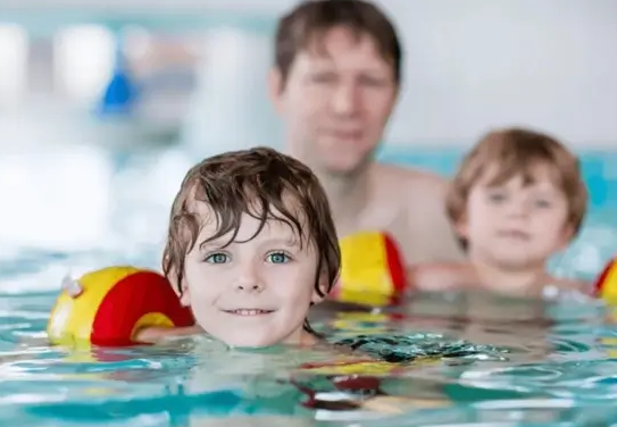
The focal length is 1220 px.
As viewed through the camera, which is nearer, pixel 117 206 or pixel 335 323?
pixel 335 323

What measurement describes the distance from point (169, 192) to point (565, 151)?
4.20 meters

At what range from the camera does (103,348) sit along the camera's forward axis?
2.24 meters

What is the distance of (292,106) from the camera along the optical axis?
3.65 metres

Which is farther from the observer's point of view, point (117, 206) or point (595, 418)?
point (117, 206)

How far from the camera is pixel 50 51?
9.82 metres

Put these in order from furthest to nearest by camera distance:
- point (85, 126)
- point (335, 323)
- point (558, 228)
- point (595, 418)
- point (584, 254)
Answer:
point (85, 126) > point (584, 254) > point (558, 228) > point (335, 323) > point (595, 418)

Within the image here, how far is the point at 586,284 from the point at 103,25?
18.8 ft

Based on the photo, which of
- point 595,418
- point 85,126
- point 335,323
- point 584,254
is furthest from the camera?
point 85,126

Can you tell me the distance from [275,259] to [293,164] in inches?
7.7

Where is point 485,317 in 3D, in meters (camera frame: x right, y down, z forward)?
(0.40, 0.24, 2.79)

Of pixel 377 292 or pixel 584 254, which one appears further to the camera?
pixel 584 254

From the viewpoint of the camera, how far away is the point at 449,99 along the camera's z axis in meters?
7.54

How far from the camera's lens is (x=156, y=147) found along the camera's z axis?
873cm

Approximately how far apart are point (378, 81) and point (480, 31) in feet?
13.4

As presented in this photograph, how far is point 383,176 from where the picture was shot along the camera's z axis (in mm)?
3880

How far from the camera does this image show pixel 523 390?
192 centimetres

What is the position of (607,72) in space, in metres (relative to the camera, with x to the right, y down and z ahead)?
(1.78, -0.84, 7.31)

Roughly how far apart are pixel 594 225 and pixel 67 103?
480 centimetres

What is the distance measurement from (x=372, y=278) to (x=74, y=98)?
6.90 metres

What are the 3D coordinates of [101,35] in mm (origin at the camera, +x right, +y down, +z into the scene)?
(-1501, -1291, 8877)

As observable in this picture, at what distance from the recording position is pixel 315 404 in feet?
5.85

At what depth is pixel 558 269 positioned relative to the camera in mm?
4633
